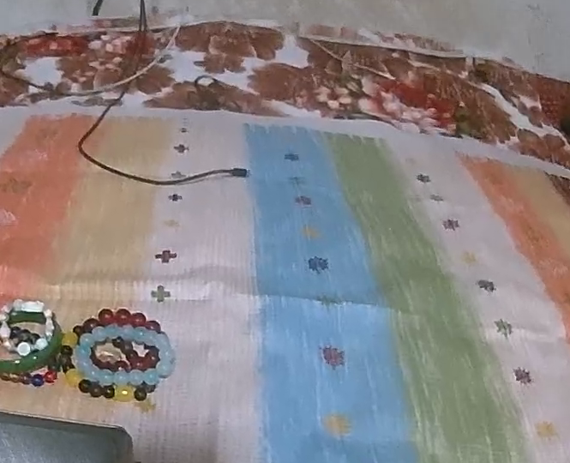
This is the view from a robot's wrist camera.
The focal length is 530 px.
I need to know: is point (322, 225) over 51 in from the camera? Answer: No.
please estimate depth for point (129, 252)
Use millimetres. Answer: 490 mm.
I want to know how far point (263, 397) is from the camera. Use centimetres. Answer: 36.8 cm.
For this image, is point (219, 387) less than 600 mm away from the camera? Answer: Yes.
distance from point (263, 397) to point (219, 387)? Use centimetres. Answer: 3.4 cm.
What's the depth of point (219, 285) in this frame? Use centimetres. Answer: 46.1 cm.
